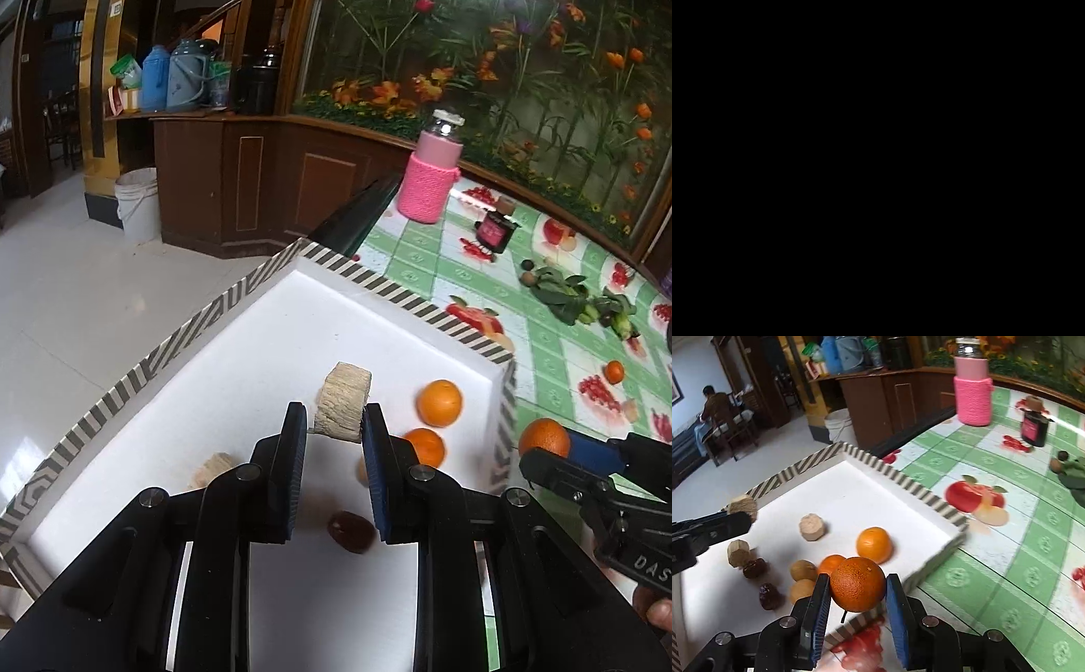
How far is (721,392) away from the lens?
217.5cm

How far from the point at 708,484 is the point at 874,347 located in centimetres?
272.3

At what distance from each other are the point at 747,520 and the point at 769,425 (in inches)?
153.27

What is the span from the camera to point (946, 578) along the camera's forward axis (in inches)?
7.34

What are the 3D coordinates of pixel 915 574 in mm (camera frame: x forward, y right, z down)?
(161, 30, 53)

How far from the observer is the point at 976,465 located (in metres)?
0.307

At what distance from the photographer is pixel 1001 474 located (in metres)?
0.283

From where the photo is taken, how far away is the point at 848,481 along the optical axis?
0.300 m

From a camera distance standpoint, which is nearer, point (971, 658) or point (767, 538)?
point (971, 658)

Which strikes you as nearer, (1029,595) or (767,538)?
(1029,595)

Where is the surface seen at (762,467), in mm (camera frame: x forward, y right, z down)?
(2216, -1310, -449)

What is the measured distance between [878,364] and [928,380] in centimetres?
39.1

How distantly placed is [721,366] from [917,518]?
5.168 metres

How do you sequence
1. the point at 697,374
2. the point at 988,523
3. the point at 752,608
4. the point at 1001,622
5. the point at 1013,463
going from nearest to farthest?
the point at 1001,622 < the point at 752,608 < the point at 988,523 < the point at 1013,463 < the point at 697,374

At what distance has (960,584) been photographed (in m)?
0.180

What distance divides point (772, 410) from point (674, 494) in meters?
2.359

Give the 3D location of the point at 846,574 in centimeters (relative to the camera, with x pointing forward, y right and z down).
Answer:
(10.6, -1.6, 3.6)

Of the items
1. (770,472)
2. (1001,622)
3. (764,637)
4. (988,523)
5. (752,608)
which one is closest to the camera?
(764,637)

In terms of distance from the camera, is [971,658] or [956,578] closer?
[971,658]

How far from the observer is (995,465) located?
0.300 metres

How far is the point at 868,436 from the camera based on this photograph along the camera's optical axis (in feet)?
5.515

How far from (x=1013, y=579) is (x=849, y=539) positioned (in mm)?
175

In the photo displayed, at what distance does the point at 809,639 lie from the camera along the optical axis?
0.064 m
